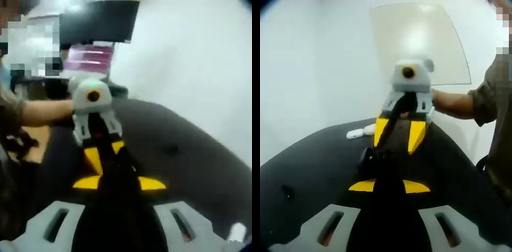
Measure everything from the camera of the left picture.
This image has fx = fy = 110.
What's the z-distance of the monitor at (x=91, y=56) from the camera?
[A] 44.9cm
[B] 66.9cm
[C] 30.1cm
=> [B] 66.9cm
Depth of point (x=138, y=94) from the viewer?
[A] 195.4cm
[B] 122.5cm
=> [B] 122.5cm
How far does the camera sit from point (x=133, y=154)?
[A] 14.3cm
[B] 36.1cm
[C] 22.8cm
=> [C] 22.8cm
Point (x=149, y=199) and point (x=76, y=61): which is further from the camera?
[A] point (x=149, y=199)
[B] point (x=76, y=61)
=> [B] point (x=76, y=61)
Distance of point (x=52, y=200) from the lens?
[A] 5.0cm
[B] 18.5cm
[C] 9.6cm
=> [C] 9.6cm
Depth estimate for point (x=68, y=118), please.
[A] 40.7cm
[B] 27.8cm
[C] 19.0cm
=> [B] 27.8cm
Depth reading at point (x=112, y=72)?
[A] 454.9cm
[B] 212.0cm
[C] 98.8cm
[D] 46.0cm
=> [B] 212.0cm
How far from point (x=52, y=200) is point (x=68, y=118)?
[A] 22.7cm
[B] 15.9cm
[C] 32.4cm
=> [A] 22.7cm
